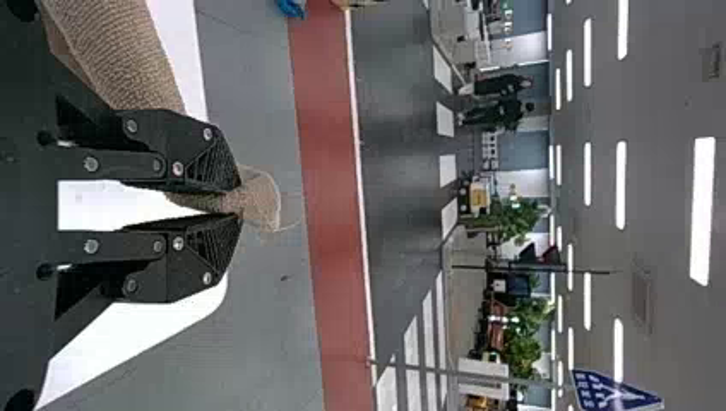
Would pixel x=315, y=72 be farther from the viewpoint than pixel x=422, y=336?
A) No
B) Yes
A
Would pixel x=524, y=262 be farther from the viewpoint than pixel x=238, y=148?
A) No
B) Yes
B
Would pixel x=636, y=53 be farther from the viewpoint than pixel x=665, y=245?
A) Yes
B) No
A
